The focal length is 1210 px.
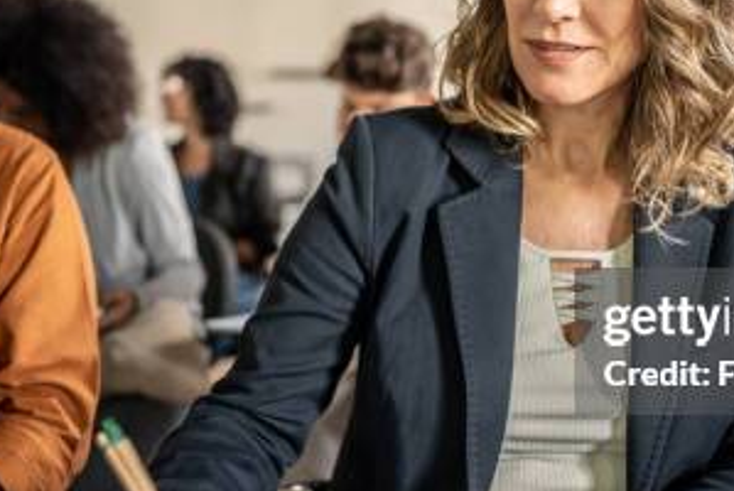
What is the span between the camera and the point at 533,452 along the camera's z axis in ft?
4.16

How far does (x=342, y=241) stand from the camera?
4.13 ft

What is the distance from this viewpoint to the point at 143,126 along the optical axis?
9.61 feet

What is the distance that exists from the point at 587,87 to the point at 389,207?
0.81ft

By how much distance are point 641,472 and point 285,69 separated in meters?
9.52

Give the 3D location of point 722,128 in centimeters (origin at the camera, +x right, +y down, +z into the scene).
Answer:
(40, -13, 132)

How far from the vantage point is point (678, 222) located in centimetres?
128

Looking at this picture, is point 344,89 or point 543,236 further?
point 344,89

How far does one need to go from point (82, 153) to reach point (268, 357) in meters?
1.63

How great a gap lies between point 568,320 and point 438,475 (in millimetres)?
210

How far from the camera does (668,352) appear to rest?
124 centimetres

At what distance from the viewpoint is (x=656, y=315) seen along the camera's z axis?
1249 mm

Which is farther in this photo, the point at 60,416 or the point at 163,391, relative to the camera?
the point at 163,391

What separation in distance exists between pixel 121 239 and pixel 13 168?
139 centimetres

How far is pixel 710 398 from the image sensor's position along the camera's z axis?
124 centimetres

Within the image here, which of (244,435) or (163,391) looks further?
(163,391)

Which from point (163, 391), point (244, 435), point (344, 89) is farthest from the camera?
point (344, 89)

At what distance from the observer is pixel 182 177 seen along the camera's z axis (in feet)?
16.7

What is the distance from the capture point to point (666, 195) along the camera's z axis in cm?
129

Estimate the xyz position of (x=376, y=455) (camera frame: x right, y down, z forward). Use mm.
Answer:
(11, 218, 1276)

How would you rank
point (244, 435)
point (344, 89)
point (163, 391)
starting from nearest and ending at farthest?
1. point (244, 435)
2. point (163, 391)
3. point (344, 89)

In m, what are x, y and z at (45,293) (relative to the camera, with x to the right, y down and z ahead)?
(-0.36, 0.05, 1.40)

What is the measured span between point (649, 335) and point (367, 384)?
0.30 meters
